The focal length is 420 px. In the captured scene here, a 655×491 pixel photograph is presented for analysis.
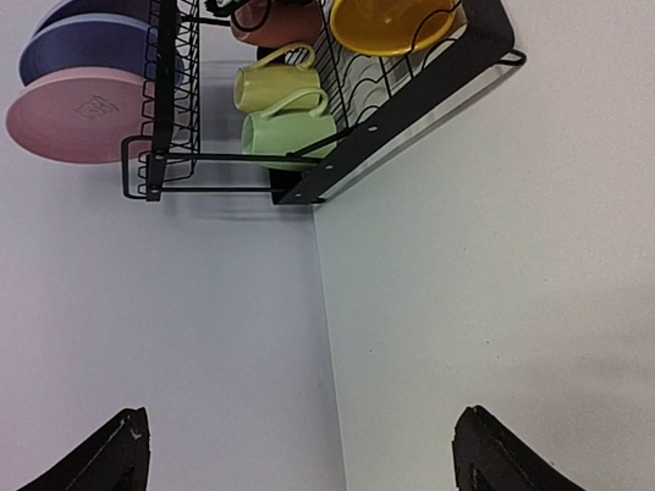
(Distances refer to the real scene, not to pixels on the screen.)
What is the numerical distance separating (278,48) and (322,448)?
59.1 centimetres

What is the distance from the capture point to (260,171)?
657 mm

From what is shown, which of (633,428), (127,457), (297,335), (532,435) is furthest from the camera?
(297,335)

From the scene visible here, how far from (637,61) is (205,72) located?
632 mm

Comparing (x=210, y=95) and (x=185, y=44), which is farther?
(x=210, y=95)

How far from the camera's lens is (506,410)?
0.316 m

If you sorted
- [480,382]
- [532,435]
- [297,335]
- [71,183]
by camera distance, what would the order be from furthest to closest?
[297,335]
[71,183]
[480,382]
[532,435]

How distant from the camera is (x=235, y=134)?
650 mm

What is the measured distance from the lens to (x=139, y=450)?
0.088m

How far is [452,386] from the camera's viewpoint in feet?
1.239

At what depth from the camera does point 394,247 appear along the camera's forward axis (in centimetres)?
45.6

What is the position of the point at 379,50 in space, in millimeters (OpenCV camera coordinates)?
(50, -180, 358)

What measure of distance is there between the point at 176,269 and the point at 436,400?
0.389 m

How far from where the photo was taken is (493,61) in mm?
271

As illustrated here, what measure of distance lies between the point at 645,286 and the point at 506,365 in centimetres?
14.0

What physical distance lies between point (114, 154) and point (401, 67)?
0.355m

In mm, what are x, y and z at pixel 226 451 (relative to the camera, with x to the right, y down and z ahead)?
(-142, 300, 546)

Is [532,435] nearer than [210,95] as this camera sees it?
Yes

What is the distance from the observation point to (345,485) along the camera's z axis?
608 millimetres

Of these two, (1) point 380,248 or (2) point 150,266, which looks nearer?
(1) point 380,248

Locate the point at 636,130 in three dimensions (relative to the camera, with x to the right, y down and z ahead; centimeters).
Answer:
(19.6, -6.9, 20.8)

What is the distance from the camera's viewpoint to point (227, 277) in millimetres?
603

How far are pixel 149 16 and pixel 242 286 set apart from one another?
15.49 inches
